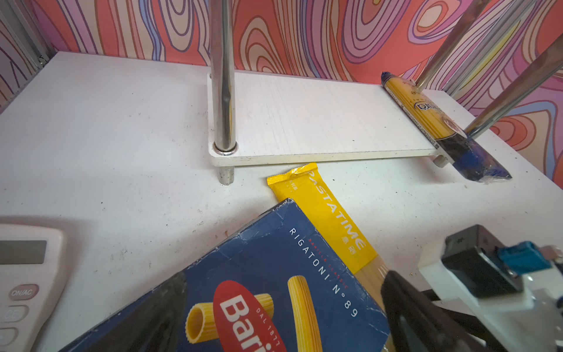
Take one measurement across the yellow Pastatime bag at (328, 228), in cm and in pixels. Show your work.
True size ≈ 15.4 cm
Edges: (289, 171), (357, 271)
Apparent size = sqrt((357 - 289)^2 + (271 - 171)^2) = 121 px
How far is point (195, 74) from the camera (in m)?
0.452
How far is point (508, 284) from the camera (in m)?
0.116
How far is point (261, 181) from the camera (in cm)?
31.0
